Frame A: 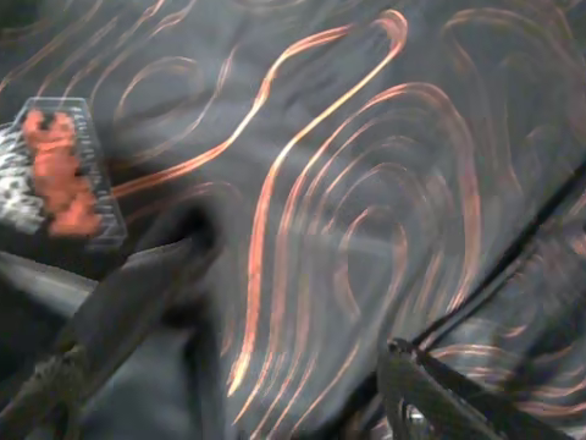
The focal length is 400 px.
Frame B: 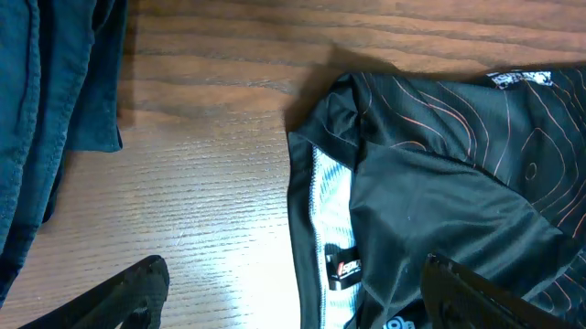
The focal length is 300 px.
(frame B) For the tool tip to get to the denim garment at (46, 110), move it 4.1 inches left, 1.5 inches up and 2.0 inches forward.
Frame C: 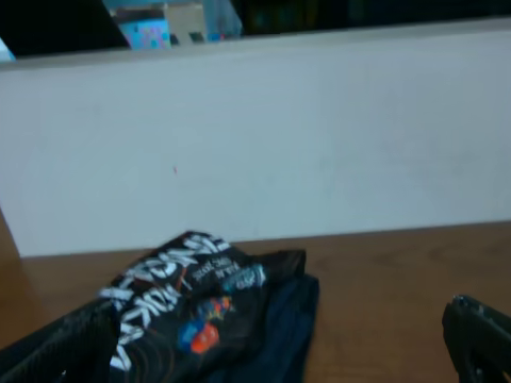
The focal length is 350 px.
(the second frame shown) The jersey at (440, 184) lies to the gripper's right.
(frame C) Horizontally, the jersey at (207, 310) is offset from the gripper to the left.
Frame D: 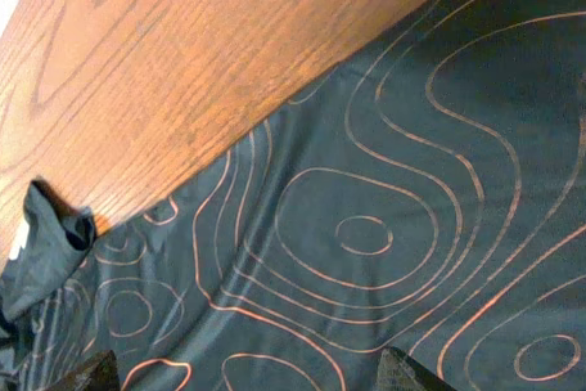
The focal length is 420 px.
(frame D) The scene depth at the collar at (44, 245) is 15.5 inches.
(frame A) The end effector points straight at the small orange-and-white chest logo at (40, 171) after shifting 3.2 inches left and 0.7 inches up.
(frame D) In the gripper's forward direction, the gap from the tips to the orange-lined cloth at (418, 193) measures 4.6 inches.
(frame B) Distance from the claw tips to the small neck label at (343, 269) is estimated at 5.3 inches.
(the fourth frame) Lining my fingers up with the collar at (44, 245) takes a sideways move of 7.6 inches left.
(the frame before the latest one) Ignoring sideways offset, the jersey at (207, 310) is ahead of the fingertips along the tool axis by 8.2 inches.
